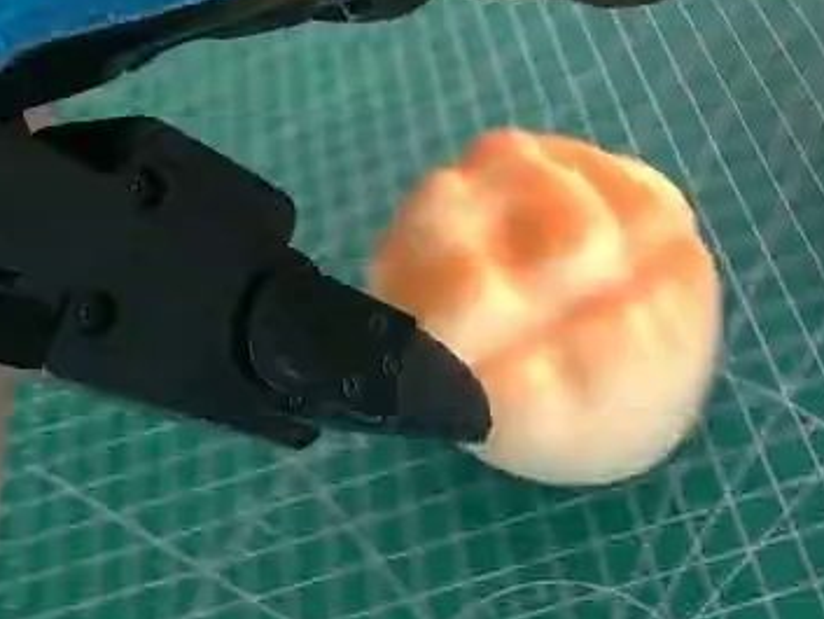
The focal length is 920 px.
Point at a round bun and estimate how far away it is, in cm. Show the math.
Pixel: (549, 255)
Endpoints: (469, 152), (665, 457)
Apparent span = sqrt((665 - 469)^2 + (457 - 152)^2) = 363 px
Real span: about 7.3 cm
Depth = focal length * real span / apparent span = 920 * 7.3 / 363 = 18.5 cm
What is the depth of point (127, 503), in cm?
21.9
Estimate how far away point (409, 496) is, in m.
0.203
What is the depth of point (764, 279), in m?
0.214
